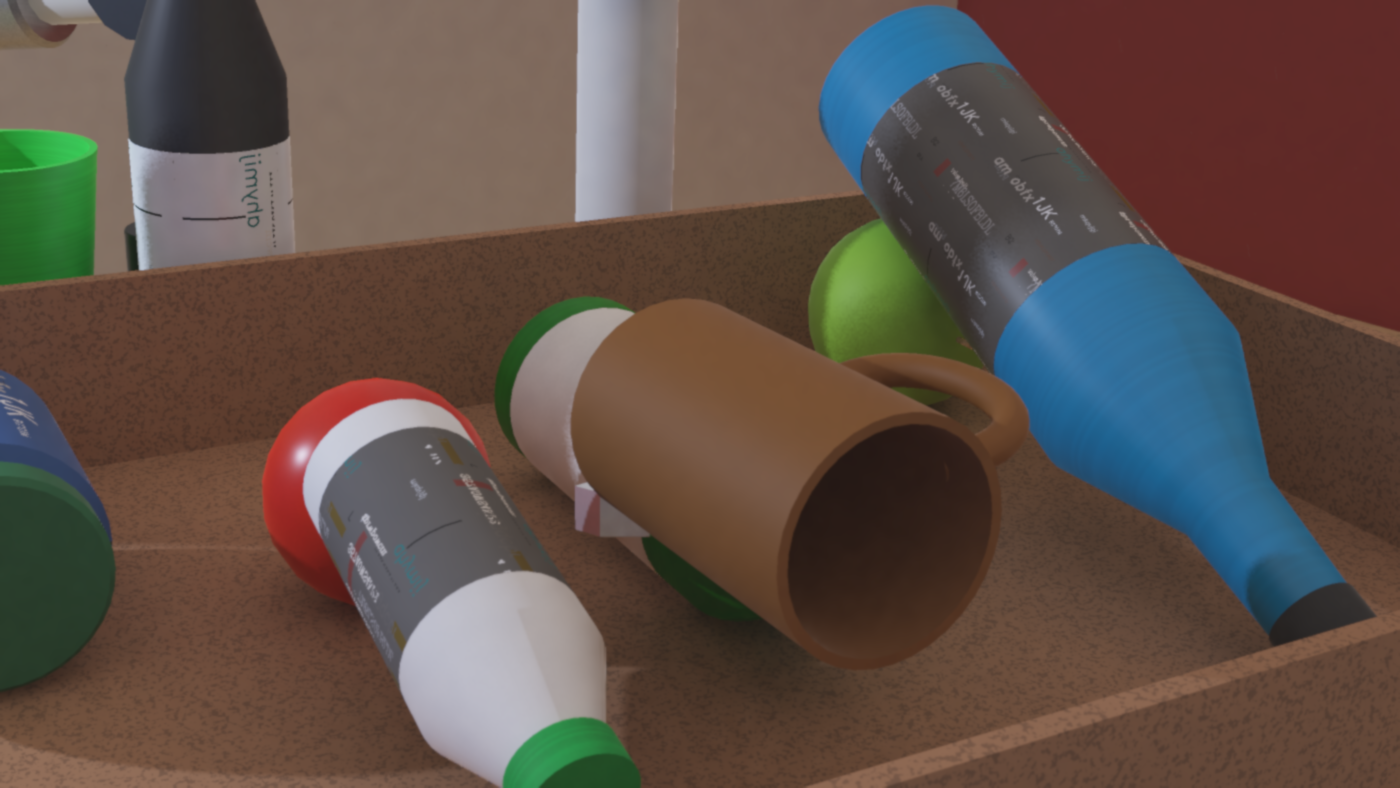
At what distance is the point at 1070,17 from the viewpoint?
4.17 meters

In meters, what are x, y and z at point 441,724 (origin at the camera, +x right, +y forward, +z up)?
(-0.063, 0.427, -0.080)

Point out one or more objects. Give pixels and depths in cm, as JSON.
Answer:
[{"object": "mug", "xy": [756, 445], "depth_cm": 42.4}]

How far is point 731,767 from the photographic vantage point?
1.598 feet

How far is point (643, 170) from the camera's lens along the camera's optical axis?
0.81 m

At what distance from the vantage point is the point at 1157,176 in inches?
161.03

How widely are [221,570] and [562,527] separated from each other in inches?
4.64

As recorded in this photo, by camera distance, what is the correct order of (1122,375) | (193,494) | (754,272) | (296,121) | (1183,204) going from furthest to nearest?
(1183,204) > (296,121) > (754,272) > (193,494) > (1122,375)

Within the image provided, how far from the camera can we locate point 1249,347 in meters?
0.69

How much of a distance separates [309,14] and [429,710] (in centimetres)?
289.3

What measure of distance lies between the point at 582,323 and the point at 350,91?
2.75 meters

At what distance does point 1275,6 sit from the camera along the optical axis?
378.4cm

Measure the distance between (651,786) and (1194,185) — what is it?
377.3 cm

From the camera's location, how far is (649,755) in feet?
1.61

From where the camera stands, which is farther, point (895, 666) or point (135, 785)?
point (895, 666)

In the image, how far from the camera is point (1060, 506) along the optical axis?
659mm

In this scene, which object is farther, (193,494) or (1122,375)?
(193,494)

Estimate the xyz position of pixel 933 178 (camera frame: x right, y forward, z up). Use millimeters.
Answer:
(85, 642, 79)
